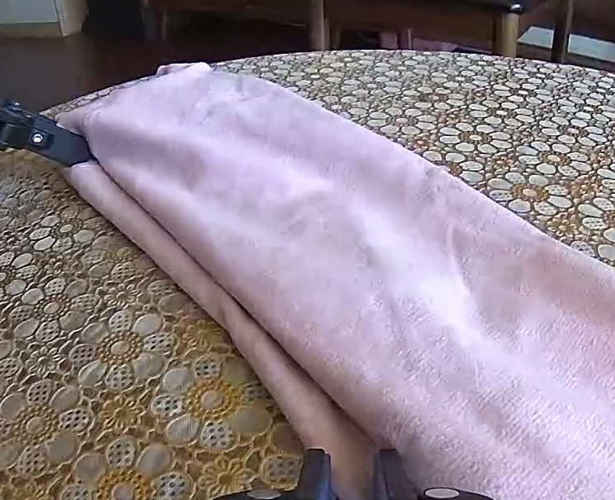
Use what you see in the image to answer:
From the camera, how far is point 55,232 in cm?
29.7

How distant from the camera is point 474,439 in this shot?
0.141 m

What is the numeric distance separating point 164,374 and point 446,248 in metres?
0.113

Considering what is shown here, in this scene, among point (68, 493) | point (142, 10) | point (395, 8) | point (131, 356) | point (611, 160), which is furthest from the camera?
point (142, 10)

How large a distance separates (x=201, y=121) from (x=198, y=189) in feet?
0.179

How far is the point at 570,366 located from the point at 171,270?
162 millimetres

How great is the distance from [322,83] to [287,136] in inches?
6.18

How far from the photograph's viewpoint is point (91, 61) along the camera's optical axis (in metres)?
2.327

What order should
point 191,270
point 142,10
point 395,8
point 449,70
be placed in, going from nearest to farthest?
point 191,270 < point 449,70 < point 395,8 < point 142,10

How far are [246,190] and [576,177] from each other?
17.0 cm

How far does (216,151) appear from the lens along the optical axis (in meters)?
0.288

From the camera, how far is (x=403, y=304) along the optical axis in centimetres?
20.0

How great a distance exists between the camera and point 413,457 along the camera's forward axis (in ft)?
0.469

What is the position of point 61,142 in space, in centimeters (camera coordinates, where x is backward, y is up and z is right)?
(-30.1, 5.9, -12.9)

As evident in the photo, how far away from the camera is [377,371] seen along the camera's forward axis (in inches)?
6.55

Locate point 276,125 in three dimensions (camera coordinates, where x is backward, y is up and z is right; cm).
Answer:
(-29.8, 6.1, -1.6)

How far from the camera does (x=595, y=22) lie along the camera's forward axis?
4.809 ft

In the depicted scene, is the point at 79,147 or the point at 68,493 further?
the point at 79,147

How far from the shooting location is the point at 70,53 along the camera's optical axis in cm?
251.9

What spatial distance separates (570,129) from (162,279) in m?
0.258

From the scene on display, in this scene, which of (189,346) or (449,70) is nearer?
(189,346)

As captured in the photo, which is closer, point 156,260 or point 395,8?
point 156,260

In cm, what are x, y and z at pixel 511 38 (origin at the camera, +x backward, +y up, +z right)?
(-86.1, 33.1, 30.5)
